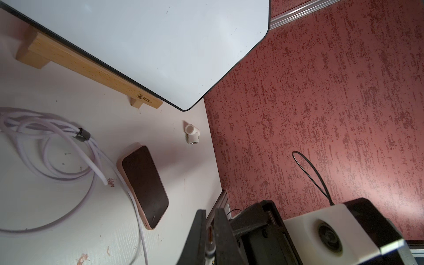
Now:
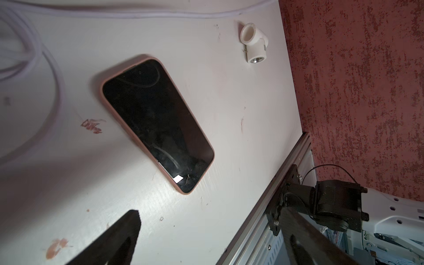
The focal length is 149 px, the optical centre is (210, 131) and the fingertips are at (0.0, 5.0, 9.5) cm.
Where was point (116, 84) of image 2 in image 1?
[127, 160]
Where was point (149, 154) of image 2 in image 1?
[136, 200]
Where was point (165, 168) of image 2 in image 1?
[143, 210]
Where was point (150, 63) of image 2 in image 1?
[143, 148]
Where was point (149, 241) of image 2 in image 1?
[127, 264]
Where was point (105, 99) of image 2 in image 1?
[122, 168]
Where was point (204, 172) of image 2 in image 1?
[162, 214]
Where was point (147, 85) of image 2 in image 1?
[140, 160]
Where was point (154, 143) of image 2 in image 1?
[140, 194]
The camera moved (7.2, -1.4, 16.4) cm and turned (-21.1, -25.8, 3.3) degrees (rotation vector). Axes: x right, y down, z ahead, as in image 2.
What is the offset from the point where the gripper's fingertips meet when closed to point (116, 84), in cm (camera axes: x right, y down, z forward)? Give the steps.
In image 1: (127, 160)
Lens distortion: small
With the camera's turn undone = (127, 160) rotated by (21.1, 25.8, -3.3) degrees = (202, 106)
Disparity in x = 202 − 116 = 86 px
Pixels from centre = 202 − 210 = -8 px
Depth = (focal length × move right − pixels from centre × move ahead) / disparity = (149 × 7.2 − (-8) × 16.4) / 86 = (1072.8 − (-131.2)) / 86 = 1204 / 86 = 14.0 cm
Right of the camera ≈ -8.9 cm
Down from the camera ≈ -4.1 cm
Offset = (right, down, depth) − fingertips = (-8.9, -4.1, 14.0) − (0.0, 5.0, 9.5) = (-8.9, -9.1, 4.5) cm
Between the fingers? no
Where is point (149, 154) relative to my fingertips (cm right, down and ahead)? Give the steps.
In image 1: (136, 200)
Lens distortion: small
With the camera's turn undone = (136, 200) rotated by (21.1, 25.8, -3.3) degrees = (214, 138)
Disparity in x = 214 − 149 = 65 px
Pixels from centre = 214 − 210 = 4 px
Depth = (focal length × move right − pixels from centre × move ahead) / disparity = (149 × 7.2 − 4 × 16.4) / 65 = (1072.8 − 65.6) / 65 = 1007.2 / 65 = 15.5 cm
Right of the camera ≈ -6.3 cm
Down from the camera ≈ 2.2 cm
Offset = (right, down, depth) − fingertips = (-6.3, 2.2, 15.5) − (0.0, 5.0, 9.5) = (-6.3, -2.8, 6.0) cm
Between the fingers? no
